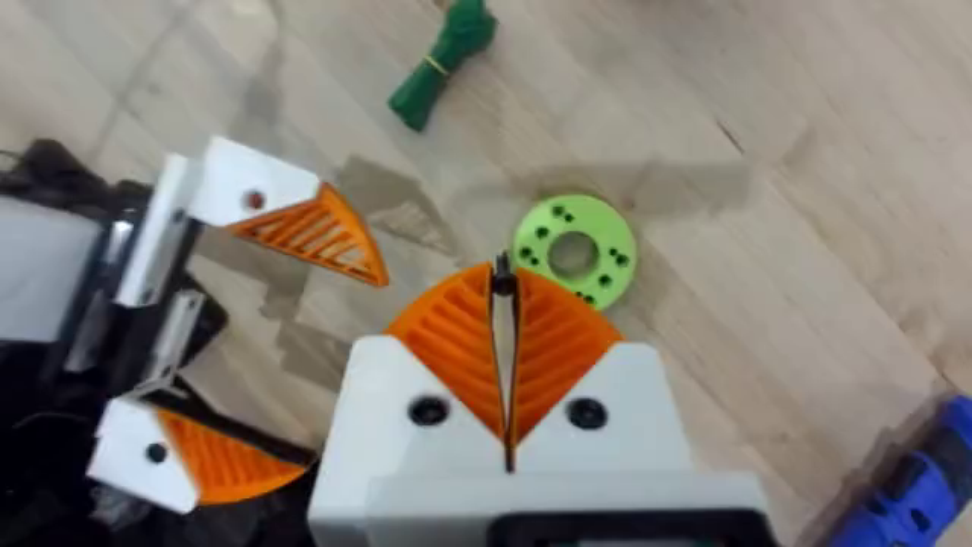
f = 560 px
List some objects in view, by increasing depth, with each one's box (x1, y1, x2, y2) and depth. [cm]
1. green bundle: [389, 0, 497, 131], 37.5 cm
2. blue plastic tool: [828, 397, 972, 547], 39.3 cm
3. lime green ring: [512, 194, 638, 310], 40.3 cm

